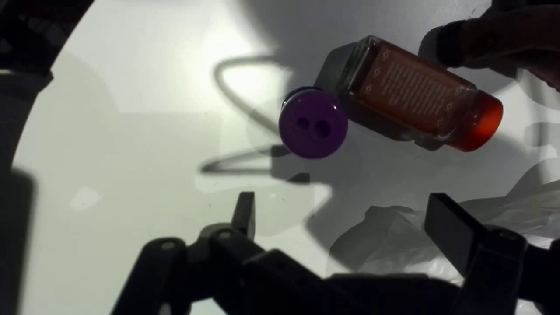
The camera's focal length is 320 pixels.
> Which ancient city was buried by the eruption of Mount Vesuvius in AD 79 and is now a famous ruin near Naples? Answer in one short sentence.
The city was Pompeii.
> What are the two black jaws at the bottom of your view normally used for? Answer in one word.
Gripping
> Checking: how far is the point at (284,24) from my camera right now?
0.244 m
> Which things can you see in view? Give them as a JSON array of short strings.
["bottle with a red cap", "purple round object with two holes", "crumpled clear plastic", "black gripper jaws", "dark object at the upper right"]
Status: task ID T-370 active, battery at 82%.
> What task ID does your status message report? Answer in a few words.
Task ID T-370
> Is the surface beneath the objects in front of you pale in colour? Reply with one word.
Yes
